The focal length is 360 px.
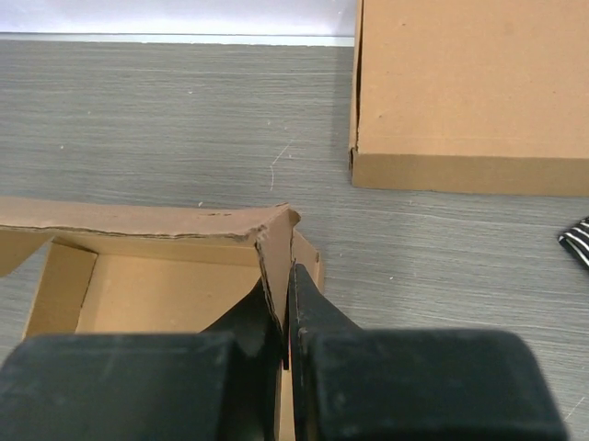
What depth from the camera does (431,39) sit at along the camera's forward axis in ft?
1.12

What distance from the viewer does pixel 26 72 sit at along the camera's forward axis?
482 millimetres

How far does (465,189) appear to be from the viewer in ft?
1.17

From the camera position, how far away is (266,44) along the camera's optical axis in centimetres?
44.1

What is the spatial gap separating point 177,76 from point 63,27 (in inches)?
7.66

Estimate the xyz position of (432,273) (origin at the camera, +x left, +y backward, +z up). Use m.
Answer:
(-0.137, -0.347, -0.047)

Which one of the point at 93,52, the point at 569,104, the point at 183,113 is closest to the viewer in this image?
the point at 569,104

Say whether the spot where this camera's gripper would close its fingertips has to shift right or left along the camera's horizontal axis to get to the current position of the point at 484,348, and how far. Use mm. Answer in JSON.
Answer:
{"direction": "right", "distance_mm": 20}

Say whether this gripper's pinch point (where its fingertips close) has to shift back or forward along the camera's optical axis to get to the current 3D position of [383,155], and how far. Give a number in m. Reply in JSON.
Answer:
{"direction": "forward", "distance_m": 0.171}

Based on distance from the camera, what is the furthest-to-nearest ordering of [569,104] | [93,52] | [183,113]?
[93,52] > [183,113] > [569,104]

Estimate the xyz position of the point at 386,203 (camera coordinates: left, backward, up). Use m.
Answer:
(-0.099, -0.370, 0.022)

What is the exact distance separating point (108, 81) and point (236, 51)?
0.17 m

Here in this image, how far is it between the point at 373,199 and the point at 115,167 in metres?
0.30

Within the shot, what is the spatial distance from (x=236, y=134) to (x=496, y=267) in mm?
304

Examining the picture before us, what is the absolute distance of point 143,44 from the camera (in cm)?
46.7

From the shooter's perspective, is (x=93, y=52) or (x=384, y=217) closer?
(x=384, y=217)

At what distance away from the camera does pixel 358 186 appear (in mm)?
374

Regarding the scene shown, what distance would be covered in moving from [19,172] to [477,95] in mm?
518

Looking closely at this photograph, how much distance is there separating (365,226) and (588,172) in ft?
0.65

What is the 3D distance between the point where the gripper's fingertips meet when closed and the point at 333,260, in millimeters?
219

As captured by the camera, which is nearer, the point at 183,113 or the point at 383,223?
the point at 383,223

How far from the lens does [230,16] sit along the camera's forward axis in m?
0.44

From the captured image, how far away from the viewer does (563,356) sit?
314 millimetres

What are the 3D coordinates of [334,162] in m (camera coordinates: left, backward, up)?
(-0.048, -0.389, 0.067)

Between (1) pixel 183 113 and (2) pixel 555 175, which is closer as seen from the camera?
(2) pixel 555 175

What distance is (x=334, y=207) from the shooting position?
37.7cm

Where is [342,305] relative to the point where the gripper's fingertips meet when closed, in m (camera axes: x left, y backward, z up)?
(-0.054, -0.201, -0.061)
